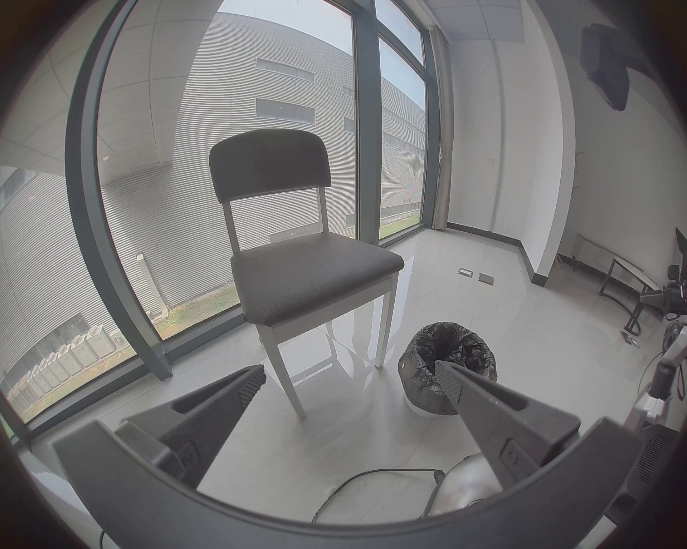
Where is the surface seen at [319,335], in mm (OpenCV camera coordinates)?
(-105, 270, 795)

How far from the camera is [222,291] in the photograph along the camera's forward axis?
80.1cm

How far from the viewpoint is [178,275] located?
62.6 cm

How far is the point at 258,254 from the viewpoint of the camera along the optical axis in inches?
18.93

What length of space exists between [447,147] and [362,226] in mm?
1788

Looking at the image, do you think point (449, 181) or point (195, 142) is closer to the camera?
point (195, 142)

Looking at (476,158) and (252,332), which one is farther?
(476,158)

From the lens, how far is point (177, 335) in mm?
641

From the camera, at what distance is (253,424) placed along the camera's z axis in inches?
17.40

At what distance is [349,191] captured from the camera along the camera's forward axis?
1.262m

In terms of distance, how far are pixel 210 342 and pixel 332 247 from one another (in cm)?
73.0

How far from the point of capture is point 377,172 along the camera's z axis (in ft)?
3.818

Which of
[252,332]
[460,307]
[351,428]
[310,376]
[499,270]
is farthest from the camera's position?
[499,270]

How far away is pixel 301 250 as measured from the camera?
48.9 centimetres

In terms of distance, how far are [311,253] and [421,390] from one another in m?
0.426

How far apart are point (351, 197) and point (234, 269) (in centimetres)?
110.6

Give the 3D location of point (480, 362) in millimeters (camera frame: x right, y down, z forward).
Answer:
(379, 242, 406)

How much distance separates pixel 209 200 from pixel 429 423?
3.801 feet

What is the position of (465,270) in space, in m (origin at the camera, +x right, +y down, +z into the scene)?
(0.989, -0.034, 1.329)

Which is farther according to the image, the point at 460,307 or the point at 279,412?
the point at 460,307

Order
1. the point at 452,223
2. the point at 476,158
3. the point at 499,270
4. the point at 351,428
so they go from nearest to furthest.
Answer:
the point at 351,428 → the point at 499,270 → the point at 476,158 → the point at 452,223

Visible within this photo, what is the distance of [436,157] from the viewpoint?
1996 millimetres
